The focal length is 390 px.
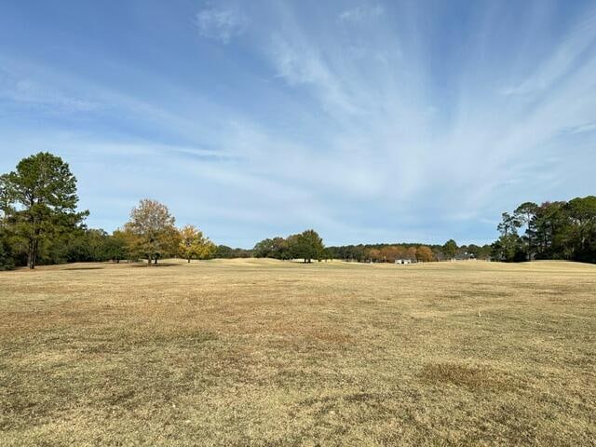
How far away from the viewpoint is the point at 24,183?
3806 centimetres

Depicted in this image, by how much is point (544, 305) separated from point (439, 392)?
1082 cm

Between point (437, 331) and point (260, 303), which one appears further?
point (260, 303)

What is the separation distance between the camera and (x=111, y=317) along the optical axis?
35.3 ft

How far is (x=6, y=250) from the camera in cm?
4719

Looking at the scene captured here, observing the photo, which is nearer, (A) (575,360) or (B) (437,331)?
(A) (575,360)

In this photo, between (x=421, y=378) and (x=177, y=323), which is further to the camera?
(x=177, y=323)

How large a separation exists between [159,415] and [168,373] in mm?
1534

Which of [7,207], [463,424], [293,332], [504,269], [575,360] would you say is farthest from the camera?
[504,269]

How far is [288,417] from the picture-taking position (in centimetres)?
432

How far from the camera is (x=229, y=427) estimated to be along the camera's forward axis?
13.3 feet

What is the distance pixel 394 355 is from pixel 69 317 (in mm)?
8861

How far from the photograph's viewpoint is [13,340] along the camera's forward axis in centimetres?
777

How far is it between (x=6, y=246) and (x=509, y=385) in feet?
187

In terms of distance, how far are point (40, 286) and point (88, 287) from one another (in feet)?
8.00

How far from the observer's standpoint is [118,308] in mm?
12320

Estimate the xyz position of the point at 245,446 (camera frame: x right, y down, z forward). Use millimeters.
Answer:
(-505, 2142, 3699)

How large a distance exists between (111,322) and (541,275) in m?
37.9

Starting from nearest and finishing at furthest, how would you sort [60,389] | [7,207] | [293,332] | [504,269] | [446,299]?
[60,389] < [293,332] < [446,299] < [7,207] < [504,269]

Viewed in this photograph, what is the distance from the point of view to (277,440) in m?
3.80

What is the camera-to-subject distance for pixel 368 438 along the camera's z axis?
3.85m

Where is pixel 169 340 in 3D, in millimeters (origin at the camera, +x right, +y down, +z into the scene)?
(-2664, 2432, 8016)

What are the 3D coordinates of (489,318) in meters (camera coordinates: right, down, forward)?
(5.40, 2.69, 10.88)
